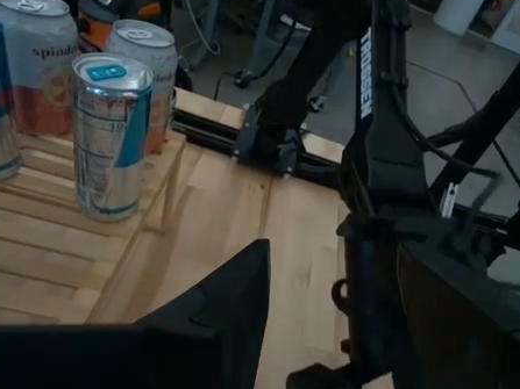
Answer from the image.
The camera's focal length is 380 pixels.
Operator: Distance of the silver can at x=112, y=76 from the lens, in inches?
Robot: 10.3in
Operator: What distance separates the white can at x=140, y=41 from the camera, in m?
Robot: 0.336m
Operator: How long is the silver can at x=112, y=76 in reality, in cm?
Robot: 13.8cm
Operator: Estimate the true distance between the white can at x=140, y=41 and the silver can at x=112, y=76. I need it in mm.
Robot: 93mm
